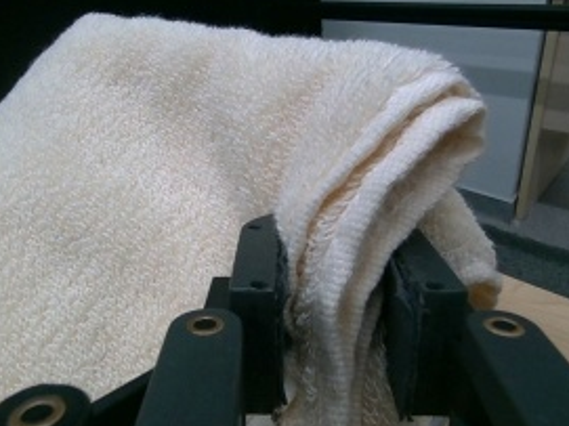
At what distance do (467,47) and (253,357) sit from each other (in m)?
1.379

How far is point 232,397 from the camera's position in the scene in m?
0.055

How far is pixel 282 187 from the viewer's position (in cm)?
9.6

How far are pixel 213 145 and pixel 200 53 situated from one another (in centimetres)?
2.9

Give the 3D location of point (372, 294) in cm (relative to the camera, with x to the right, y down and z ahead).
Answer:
(1.7, 1.6, 8.7)

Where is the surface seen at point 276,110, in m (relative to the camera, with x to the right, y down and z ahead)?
(-0.002, -0.023, 0.102)

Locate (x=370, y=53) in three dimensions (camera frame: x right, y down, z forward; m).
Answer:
(0.017, -0.032, 0.092)

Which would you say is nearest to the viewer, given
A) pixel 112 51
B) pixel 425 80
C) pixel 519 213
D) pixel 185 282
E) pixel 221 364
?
pixel 221 364

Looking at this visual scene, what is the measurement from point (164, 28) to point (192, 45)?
0.050 feet

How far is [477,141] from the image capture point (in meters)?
0.083

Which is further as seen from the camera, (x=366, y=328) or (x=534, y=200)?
(x=534, y=200)

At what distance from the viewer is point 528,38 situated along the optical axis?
3.831ft

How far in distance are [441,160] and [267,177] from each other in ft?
0.122

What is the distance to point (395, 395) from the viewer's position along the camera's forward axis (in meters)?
0.084

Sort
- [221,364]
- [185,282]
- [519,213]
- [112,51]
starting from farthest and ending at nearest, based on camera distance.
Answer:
[519,213] > [112,51] > [185,282] > [221,364]

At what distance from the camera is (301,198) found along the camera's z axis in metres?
0.088

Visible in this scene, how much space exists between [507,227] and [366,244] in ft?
4.994

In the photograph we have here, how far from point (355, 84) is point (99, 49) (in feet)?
0.337

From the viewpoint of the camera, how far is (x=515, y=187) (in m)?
1.397

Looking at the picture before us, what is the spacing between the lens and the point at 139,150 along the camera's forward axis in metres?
0.135

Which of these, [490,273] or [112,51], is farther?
[112,51]

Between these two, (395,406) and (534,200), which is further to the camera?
(534,200)

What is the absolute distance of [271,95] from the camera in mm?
105
